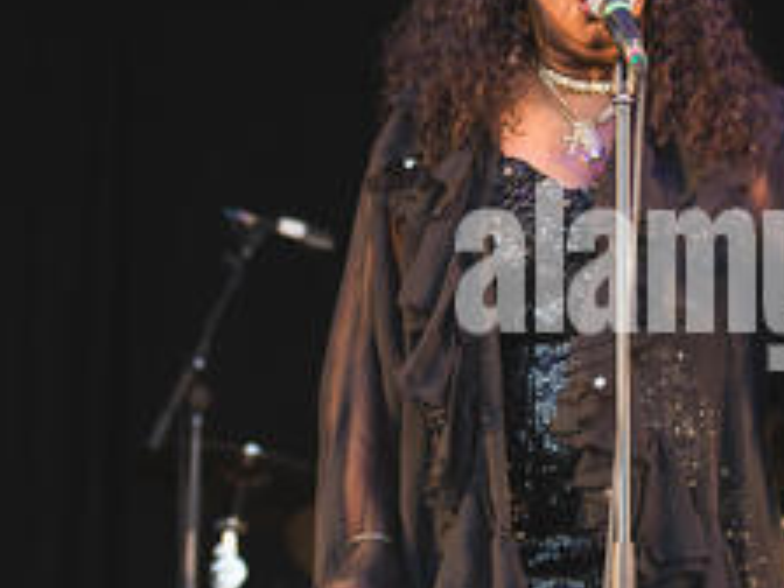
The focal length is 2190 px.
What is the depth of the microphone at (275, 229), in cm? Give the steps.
Edge pixels: (225, 218), (333, 240)
Actual size across the line of sight ~ 28.3 cm
Size in pixels = sqrt((333 - 225)**2 + (240 - 218)**2) = 110 px
Depth = focal length * actual size / size in pixels = 2190 * 28.3 / 110 = 563.4 cm
